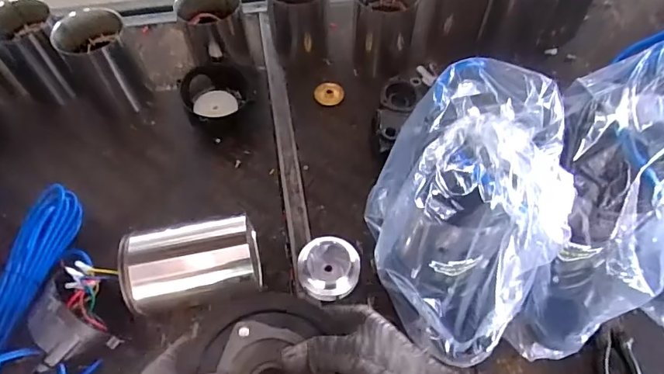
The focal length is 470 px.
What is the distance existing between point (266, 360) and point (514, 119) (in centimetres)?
29.7

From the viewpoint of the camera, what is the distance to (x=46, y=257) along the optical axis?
28.07 inches

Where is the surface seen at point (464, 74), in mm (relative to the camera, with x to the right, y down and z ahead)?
(120, -102, 422)

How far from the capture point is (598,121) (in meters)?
0.434

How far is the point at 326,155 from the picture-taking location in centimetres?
86.4

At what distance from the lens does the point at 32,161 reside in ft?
2.919

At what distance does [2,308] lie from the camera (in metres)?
0.665

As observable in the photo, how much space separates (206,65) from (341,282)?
481mm

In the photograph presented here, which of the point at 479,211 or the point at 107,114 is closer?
the point at 479,211

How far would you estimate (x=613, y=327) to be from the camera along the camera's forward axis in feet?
2.237

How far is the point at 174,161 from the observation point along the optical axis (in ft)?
2.854

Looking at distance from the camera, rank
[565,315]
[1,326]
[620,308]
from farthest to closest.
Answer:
[1,326] > [565,315] > [620,308]

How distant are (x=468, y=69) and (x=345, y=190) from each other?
42.3 cm

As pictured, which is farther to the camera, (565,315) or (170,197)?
(170,197)

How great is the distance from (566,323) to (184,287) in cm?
48.9

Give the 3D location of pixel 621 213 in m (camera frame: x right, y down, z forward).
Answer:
(0.277, 0.026, 0.446)

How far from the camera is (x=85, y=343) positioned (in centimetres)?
60.2

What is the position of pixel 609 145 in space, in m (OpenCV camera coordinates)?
(0.259, -0.039, 0.436)

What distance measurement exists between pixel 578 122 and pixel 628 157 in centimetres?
5.4

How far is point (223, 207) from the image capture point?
80.3 cm

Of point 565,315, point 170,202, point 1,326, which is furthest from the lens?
point 170,202

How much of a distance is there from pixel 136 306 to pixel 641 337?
0.719 m

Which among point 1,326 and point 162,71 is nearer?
point 1,326
